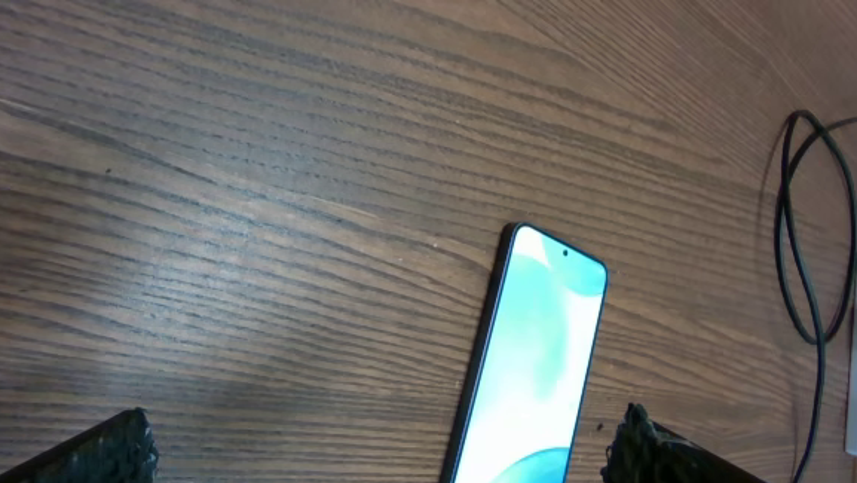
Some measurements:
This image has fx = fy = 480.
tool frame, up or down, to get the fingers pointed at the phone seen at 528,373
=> down
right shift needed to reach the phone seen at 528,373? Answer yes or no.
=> yes
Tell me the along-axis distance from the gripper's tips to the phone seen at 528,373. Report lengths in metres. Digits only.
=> 0.118
